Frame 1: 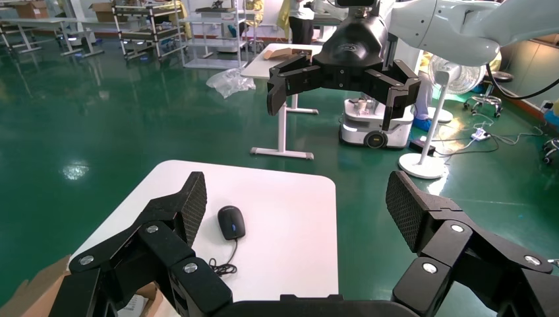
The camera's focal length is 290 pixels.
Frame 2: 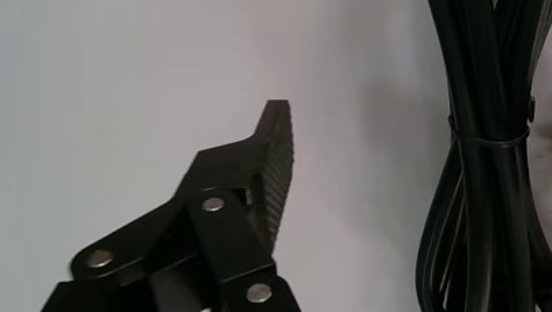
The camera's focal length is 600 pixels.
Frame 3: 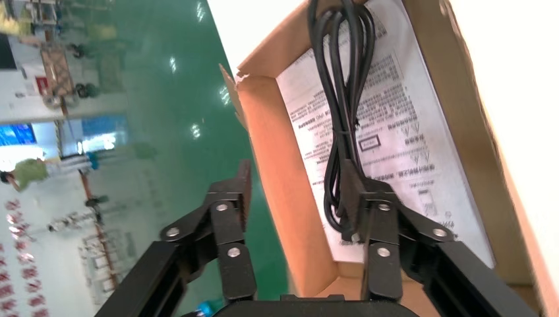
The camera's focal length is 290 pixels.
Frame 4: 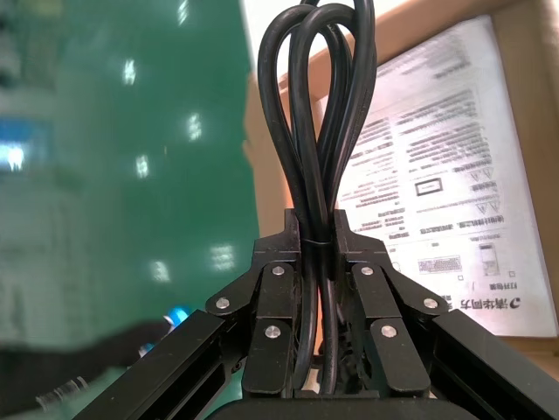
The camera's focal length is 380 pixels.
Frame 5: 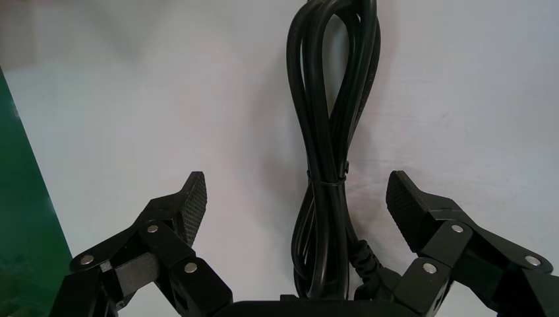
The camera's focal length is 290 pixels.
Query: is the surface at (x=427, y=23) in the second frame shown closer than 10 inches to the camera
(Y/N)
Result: Y
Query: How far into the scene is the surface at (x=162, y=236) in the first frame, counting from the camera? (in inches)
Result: Roughly 4.0 inches from the viewpoint.
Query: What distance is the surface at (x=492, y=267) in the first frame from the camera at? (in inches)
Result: Looks like 3.7 inches.
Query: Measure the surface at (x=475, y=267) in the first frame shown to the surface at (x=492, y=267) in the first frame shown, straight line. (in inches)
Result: Close to 0.2 inches.
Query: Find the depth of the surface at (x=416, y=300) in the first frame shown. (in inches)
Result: It's roughly 2.9 inches from the lens.
